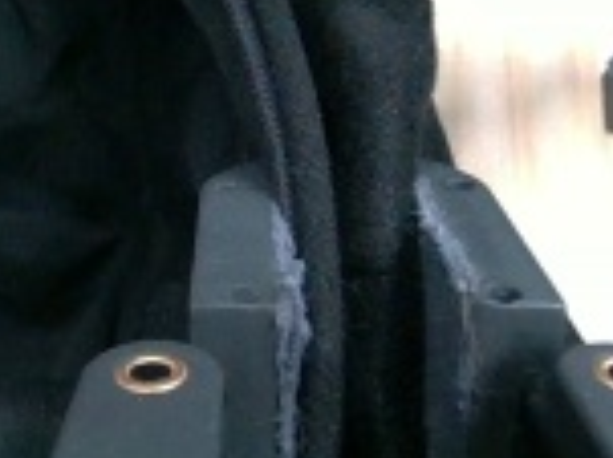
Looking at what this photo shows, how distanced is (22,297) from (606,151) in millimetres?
211

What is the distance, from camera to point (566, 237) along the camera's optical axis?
27.4 cm

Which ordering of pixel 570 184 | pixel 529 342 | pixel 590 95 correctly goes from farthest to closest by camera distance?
pixel 590 95, pixel 570 184, pixel 529 342

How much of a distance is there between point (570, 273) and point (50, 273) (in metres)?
0.16

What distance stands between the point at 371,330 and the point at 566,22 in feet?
0.92

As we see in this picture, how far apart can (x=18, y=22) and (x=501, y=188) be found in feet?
0.57

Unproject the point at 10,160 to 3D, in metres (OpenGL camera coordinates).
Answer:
(-0.052, 0.012, -0.152)

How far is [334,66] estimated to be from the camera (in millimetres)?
96

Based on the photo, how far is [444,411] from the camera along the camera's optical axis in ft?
0.27

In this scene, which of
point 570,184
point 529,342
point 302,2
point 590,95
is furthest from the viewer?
point 590,95

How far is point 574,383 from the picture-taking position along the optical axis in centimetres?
7.0

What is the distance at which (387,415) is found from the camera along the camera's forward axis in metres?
0.09

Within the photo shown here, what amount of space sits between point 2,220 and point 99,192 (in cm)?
1.8

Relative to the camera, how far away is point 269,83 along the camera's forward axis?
3.63 inches

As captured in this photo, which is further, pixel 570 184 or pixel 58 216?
pixel 570 184

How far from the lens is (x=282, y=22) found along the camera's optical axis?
9.3 cm

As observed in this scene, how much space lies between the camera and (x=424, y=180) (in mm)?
99

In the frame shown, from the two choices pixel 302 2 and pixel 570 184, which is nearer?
pixel 302 2

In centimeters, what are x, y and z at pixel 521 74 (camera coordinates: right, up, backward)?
(7.6, 5.5, -31.5)

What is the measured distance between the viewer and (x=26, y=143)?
0.498ft

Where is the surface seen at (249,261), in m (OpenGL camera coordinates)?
(-0.005, -0.003, -0.082)

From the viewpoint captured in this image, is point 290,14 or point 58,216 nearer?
point 290,14
